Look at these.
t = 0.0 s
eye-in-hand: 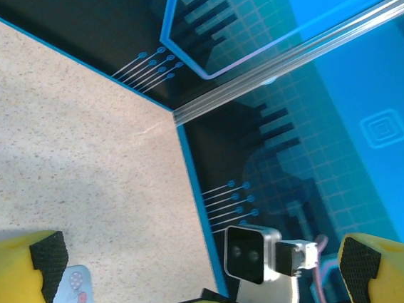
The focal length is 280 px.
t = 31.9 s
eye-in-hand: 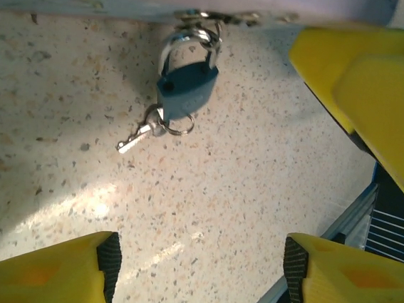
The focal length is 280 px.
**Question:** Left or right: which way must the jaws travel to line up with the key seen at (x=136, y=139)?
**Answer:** Pretty sure it's left.

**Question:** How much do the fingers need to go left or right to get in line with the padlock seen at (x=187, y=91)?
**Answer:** 0.5 centimeters left or so.

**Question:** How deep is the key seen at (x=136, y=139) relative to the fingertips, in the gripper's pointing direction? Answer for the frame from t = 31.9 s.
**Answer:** I'd say 4.7 centimeters.

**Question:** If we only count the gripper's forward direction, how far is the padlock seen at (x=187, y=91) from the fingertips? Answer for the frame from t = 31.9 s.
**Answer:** The padlock seen at (x=187, y=91): 3.8 centimeters.

